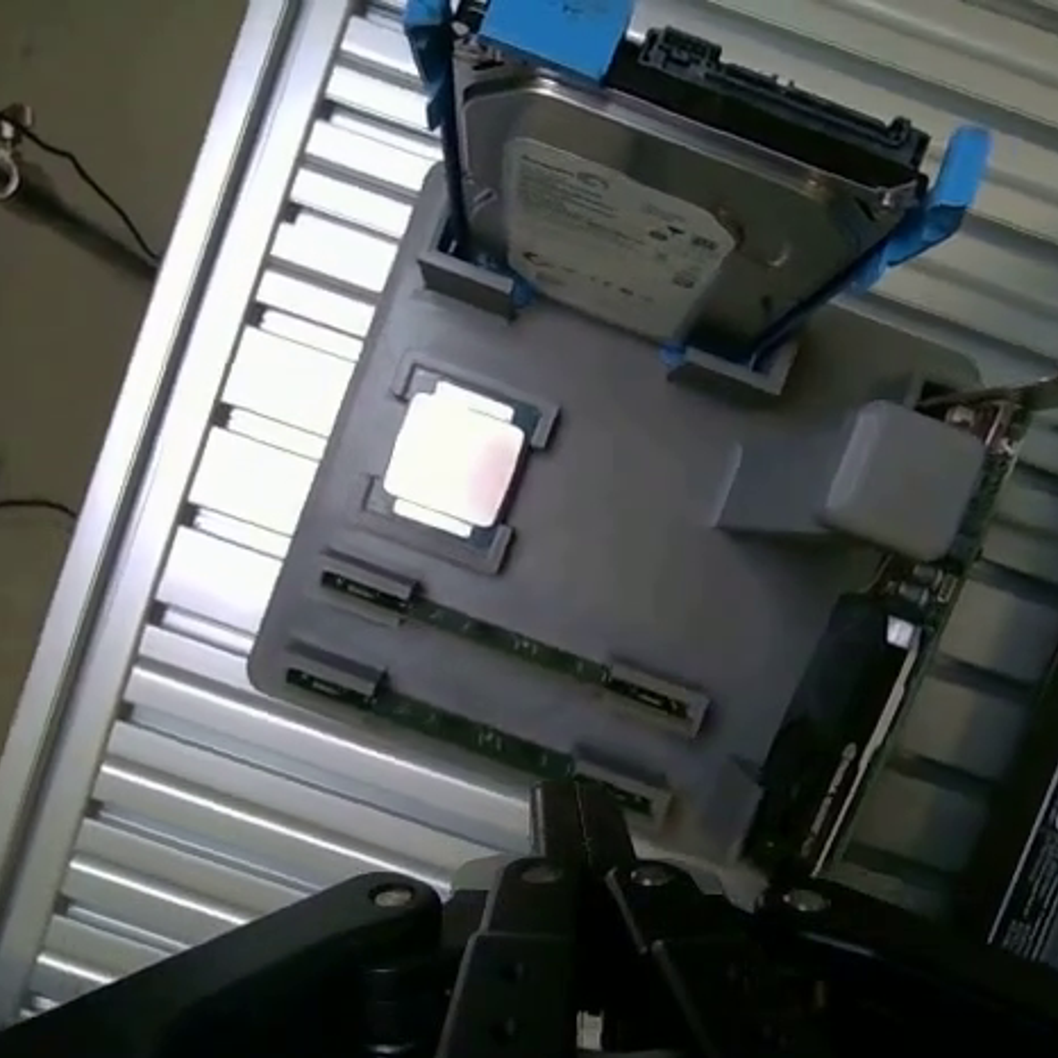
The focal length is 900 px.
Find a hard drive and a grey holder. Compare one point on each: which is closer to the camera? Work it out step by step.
Hard drive: at (652, 214), depth ≈ 21.7 cm
Grey holder: at (686, 491), depth ≈ 32.8 cm
Depths: 21.7 < 32.8
Closer to the camera: hard drive
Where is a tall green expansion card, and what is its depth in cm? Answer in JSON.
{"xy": [845, 704], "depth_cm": 26.3}
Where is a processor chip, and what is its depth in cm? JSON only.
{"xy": [452, 462], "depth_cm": 31.4}
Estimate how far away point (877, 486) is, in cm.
19.1
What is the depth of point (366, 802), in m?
0.342
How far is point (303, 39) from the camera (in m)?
0.331
